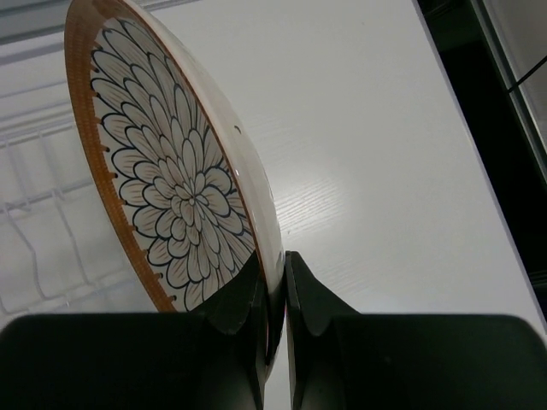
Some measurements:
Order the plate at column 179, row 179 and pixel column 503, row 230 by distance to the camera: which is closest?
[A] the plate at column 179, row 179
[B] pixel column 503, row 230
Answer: [A] the plate at column 179, row 179
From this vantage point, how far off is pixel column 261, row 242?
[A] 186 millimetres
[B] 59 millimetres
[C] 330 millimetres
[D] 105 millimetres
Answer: [D] 105 millimetres
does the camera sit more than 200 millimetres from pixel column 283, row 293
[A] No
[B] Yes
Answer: [A] No
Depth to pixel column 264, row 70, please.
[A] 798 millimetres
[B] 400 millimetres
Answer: [B] 400 millimetres
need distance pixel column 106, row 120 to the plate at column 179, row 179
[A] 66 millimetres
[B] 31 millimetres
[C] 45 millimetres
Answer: [A] 66 millimetres
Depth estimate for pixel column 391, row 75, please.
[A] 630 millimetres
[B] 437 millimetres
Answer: [B] 437 millimetres
